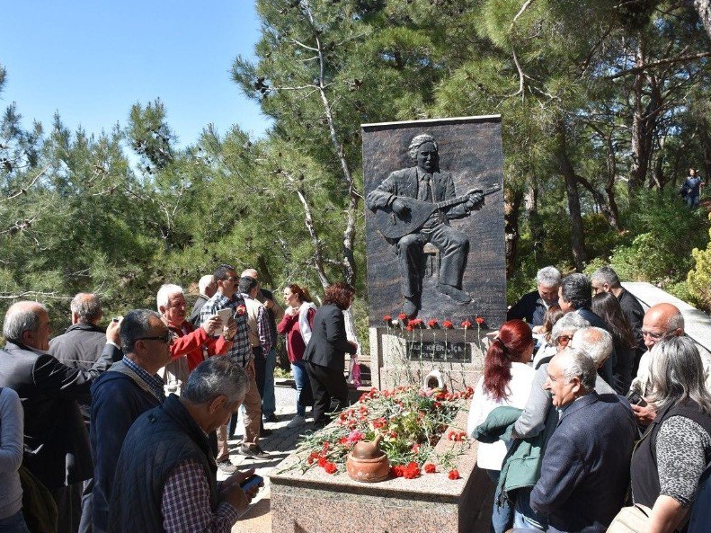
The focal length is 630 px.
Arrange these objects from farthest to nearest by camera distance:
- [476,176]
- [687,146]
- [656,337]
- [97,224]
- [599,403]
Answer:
[687,146]
[97,224]
[476,176]
[656,337]
[599,403]

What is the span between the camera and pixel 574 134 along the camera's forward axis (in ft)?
45.5

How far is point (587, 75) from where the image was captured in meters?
10.1

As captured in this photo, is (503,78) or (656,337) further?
(503,78)

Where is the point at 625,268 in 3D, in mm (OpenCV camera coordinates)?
(5138, 34, 12060)

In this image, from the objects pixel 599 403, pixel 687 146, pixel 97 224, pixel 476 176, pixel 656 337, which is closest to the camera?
pixel 599 403

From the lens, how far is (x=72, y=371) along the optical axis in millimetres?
2972

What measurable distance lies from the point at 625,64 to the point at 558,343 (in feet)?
43.4

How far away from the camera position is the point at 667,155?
23.7m

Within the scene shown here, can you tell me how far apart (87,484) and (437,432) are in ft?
7.97

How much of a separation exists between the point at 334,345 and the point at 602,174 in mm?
18890

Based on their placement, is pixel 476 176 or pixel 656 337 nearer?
pixel 656 337

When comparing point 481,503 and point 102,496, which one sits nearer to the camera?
point 102,496

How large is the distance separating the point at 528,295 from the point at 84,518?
14.1 ft

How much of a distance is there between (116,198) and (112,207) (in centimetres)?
17

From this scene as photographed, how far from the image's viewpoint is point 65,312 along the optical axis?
30.1 ft

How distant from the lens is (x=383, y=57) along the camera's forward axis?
11.5 m

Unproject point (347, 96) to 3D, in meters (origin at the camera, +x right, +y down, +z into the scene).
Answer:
(-0.13, -2.69, 10.04)

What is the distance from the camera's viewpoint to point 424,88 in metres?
10.9

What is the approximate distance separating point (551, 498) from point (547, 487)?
0.04 meters

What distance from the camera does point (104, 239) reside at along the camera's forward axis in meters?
10.5

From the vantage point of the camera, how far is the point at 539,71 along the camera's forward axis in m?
9.75

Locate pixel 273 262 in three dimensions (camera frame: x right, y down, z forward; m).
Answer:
(-1.41, -0.08, 10.96)
